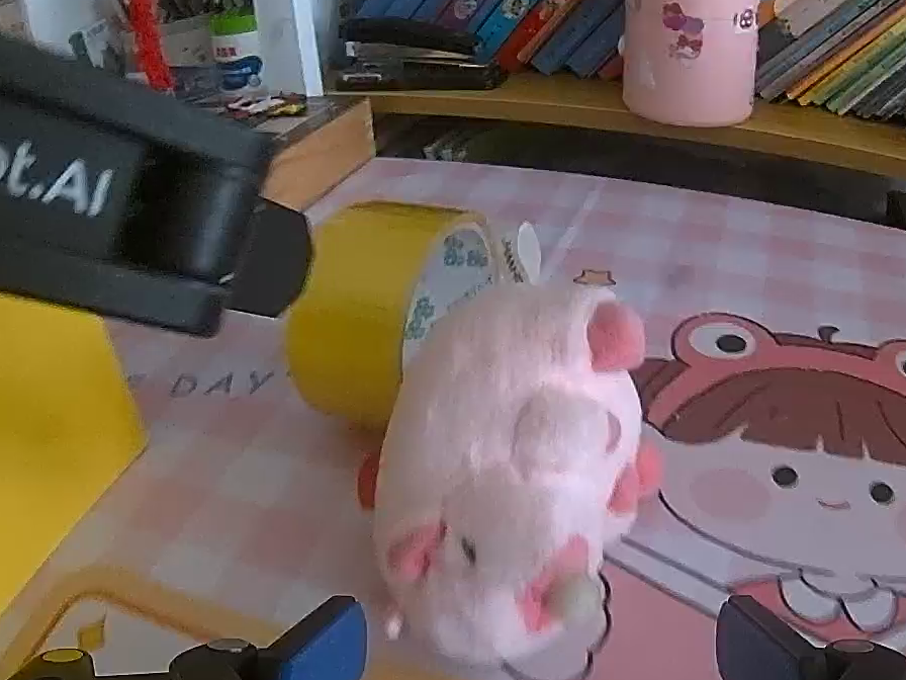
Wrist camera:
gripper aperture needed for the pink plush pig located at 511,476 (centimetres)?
7.7 cm
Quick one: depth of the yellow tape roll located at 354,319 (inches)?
9.0 in
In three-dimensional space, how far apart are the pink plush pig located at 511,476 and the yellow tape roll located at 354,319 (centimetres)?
8.0 cm
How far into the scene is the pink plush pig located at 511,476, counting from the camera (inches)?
7.3 in
